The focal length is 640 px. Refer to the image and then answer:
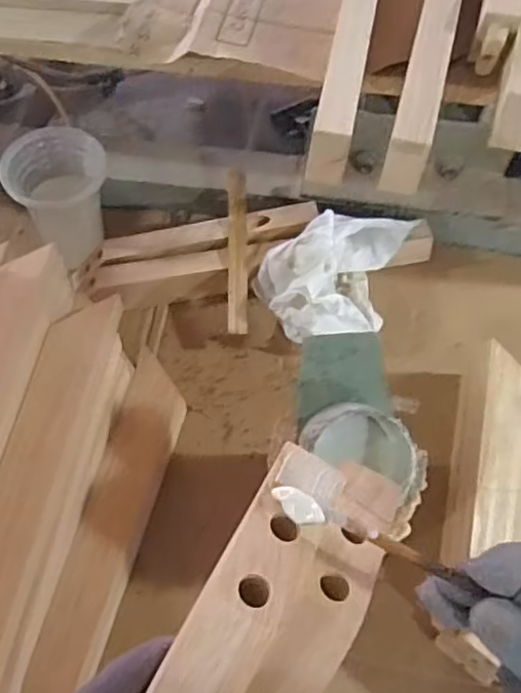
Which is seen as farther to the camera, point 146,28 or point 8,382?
point 146,28

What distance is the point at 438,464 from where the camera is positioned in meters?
0.694

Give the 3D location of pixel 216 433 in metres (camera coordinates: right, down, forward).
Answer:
(-0.050, 0.098, 0.713)

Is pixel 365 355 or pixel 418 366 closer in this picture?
pixel 365 355

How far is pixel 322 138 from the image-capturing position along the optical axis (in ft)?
1.653

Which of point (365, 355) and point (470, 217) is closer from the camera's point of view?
point (365, 355)

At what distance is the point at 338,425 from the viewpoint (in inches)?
21.36

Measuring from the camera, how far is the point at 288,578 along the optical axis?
234mm

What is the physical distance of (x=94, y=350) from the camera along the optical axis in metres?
0.595

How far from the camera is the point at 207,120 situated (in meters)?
2.180

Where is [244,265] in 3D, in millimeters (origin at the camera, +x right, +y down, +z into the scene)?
(-21, -94, 753)

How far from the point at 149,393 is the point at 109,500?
0.115m

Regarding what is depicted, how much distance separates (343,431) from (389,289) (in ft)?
0.997

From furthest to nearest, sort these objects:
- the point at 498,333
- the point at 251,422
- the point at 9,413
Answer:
the point at 498,333, the point at 251,422, the point at 9,413

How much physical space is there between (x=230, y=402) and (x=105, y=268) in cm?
21.8

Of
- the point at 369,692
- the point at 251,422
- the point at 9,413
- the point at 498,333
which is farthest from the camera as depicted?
the point at 498,333

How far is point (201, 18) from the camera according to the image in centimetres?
62.8

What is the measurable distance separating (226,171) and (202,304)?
171 mm

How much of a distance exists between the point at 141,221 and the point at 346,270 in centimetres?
27.9

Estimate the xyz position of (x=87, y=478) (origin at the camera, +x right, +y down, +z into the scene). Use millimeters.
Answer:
(-165, 127, 596)

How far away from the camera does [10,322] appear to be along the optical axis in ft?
1.778

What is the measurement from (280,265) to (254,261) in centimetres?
3.8

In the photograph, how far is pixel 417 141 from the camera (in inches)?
19.85
